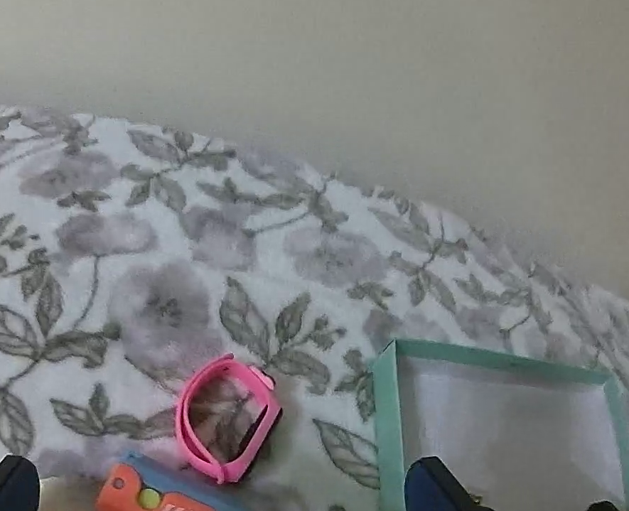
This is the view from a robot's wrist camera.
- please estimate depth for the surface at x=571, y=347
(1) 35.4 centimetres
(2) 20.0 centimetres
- 1
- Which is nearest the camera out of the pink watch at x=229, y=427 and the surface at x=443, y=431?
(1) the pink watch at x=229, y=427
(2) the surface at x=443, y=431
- 1
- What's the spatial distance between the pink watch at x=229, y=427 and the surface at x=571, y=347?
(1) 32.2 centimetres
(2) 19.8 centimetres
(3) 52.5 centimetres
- 1
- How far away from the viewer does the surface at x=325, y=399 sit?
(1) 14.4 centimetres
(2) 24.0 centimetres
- 2
